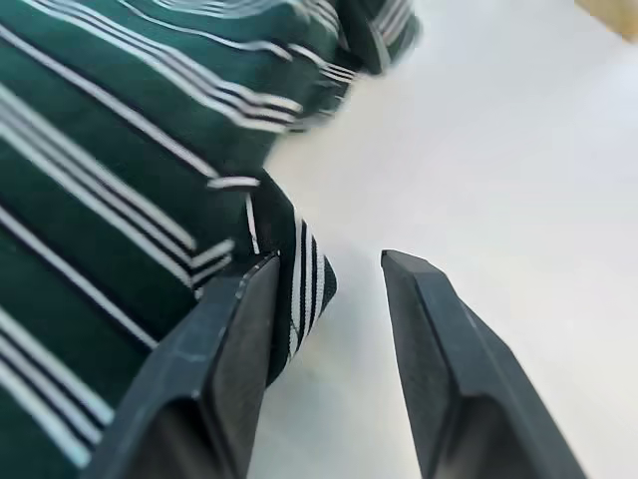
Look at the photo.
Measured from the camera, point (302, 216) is 11.7 cm away.
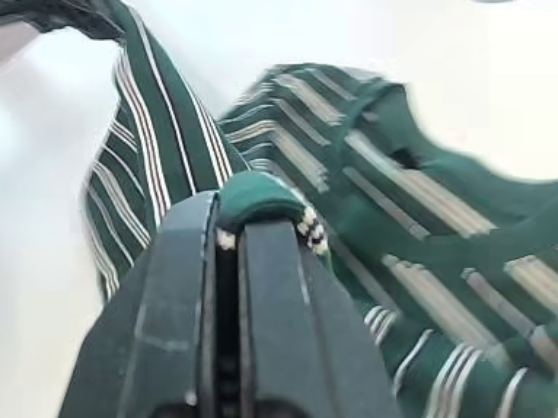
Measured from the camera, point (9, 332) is 33.3 cm away.
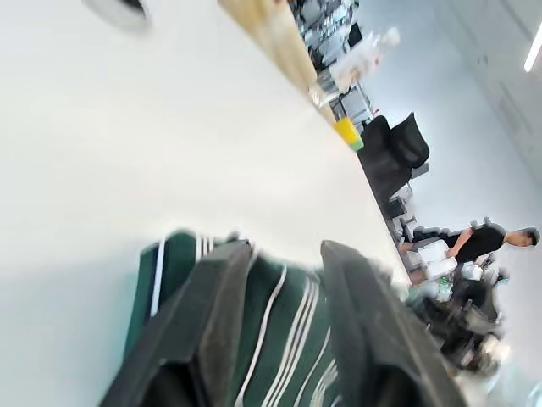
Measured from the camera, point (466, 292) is 26.2 cm away.
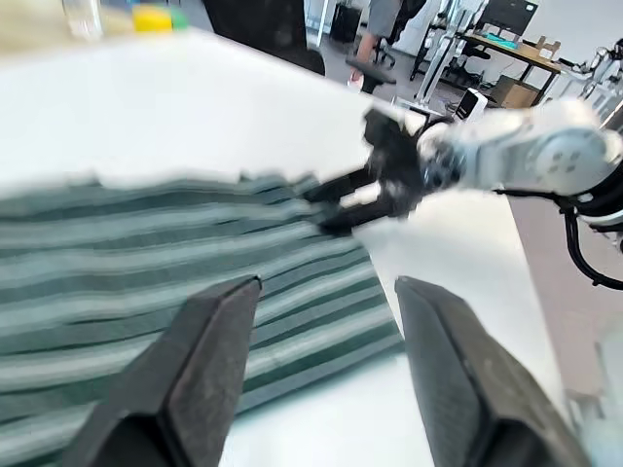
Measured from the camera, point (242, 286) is 8.4 cm away.
